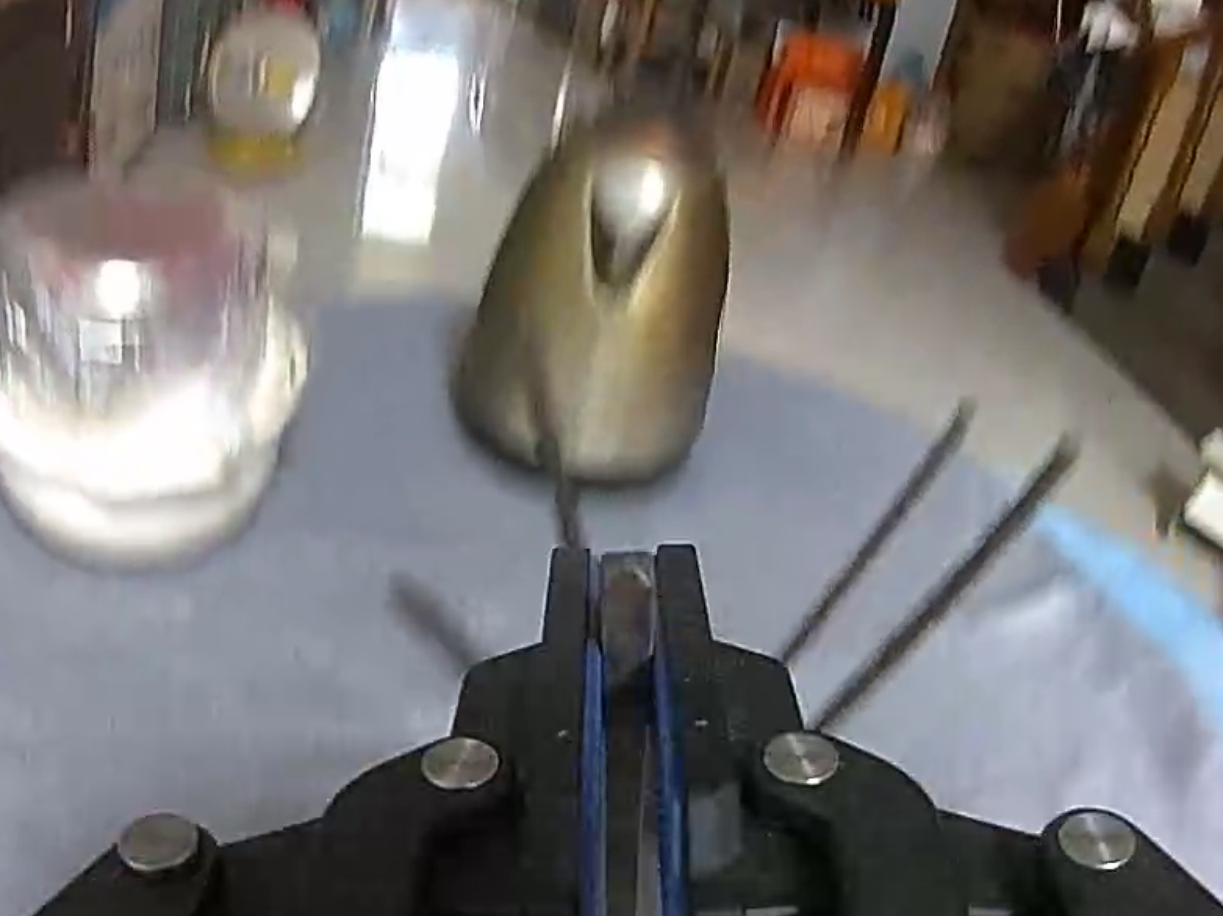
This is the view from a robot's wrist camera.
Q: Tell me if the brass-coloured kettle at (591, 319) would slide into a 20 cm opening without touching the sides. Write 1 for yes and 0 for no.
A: 1
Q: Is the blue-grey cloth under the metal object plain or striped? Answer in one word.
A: Plain
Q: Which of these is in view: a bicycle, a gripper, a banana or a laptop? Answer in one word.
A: Gripper
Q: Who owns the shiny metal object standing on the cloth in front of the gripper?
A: The photo can't show who owns it.
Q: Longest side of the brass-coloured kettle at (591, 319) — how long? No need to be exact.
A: 20 cm
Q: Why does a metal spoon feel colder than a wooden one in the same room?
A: Metal conducts heat away from your hand faster than wood does.
